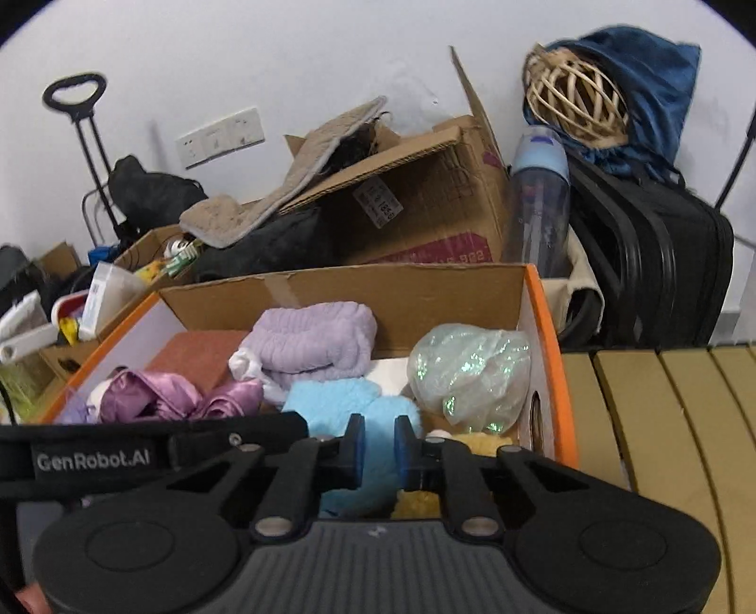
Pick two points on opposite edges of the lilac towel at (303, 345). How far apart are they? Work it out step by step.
Physical size: about 8.2 cm
Edge pixels: (253, 351), (374, 338)
Size in pixels = sqrt((374 - 253)^2 + (351 - 338)^2) = 122 px
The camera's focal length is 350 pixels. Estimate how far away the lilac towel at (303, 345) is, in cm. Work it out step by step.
Distance from the camera = focal length * physical size / size in pixels = 350 * 8.2 / 122 = 23.5 cm
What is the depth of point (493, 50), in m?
0.487
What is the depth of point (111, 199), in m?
0.574
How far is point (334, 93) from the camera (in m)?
0.603
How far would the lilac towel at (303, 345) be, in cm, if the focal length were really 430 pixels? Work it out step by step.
Distance from the camera = focal length * physical size / size in pixels = 430 * 8.2 / 122 = 28.9 cm
